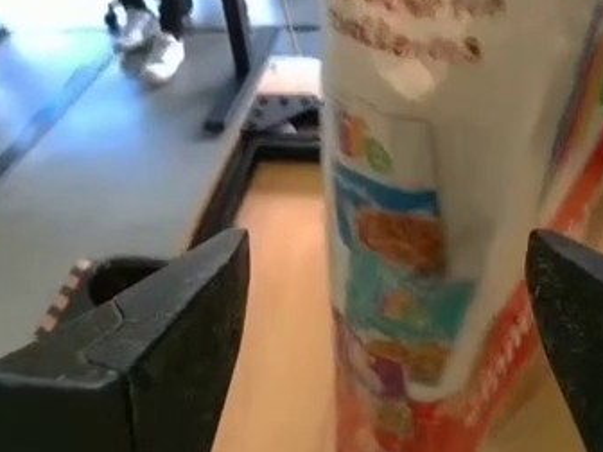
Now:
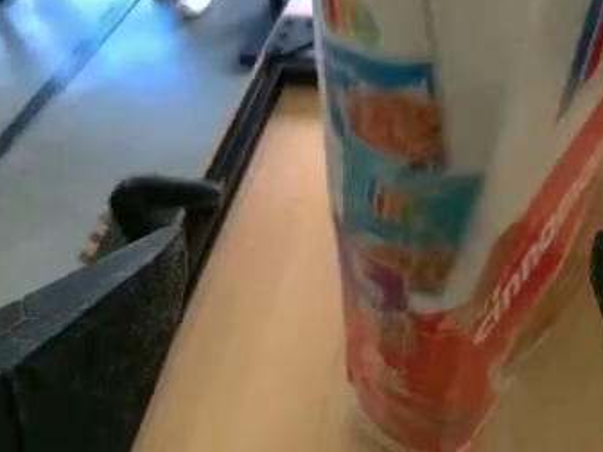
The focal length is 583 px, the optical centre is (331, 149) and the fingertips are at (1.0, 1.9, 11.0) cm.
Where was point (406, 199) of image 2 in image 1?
[409, 301]
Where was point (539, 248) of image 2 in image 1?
[520, 331]
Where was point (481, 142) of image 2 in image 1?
[476, 253]
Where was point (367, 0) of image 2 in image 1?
[381, 139]
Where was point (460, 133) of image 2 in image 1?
[458, 246]
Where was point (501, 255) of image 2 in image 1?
[489, 343]
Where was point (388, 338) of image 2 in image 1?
[385, 423]
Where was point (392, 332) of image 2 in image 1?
[389, 418]
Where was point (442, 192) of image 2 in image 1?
[441, 295]
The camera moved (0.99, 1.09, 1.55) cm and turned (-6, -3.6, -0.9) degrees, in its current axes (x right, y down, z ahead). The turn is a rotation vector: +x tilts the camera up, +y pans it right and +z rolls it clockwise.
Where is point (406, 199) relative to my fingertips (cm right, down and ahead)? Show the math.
Match in image 1: (409, 301)
Lens distortion: small
Corrected for the turn = (409, 301) rotated by (6, 3.6, 0.9) degrees = (443, 240)
Parallax in y = 240 - 199 = 41 px
Pixels from centre = 240 - 149 = 91 px
Depth = (focal length * move down - pixels from centre * move ahead) / parallax = (583 * 1.09 - 91 * 1.55) / 41 = (635.47 - 141.05) / 41 = 494.42 / 41 = 12.1 cm
Right of the camera = (x - centre x) * depth / focal length = (406 - 331) * 12.1 / 583 = 1.6 cm
Down from the camera = (y - centre y) * depth / focal length = (199 - 149) * 12.1 / 583 = 1.0 cm
From the fingertips = (right, down, depth) - fingertips = (1.6, 1.0, 12.1) - (1.0, 1.9, 11.0) = (0.6, -0.9, 1.1) cm
Would the fingertips close on that exact spot? maybe
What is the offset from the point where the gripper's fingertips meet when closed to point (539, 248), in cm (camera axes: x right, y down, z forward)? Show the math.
Match in image 1: (520, 331)
Lens distortion: small
Corrected for the turn = (520, 331) rotated by (6, 3.6, 0.9) degrees = (553, 272)
Parallax in y = 272 - 248 = 24 px
Pixels from centre = 272 - 149 = 123 px
Depth = (focal length * move down - pixels from centre * move ahead) / parallax = (583 * 1.09 - 123 * 1.55) / 24 = (635.47 - 190.65) / 24 = 444.82 / 24 = 18.5 cm
Right of the camera = (x - centre x) * depth / focal length = (539 - 331) * 18.5 / 583 = 6.6 cm
Down from the camera = (y - centre y) * depth / focal length = (248 - 149) * 18.5 / 583 = 3.1 cm
From the fingertips = (right, down, depth) - fingertips = (6.6, 3.1, 18.5) - (1.0, 1.9, 11.0) = (5.6, 1.2, 7.5) cm
Would the fingertips close on that exact spot? no
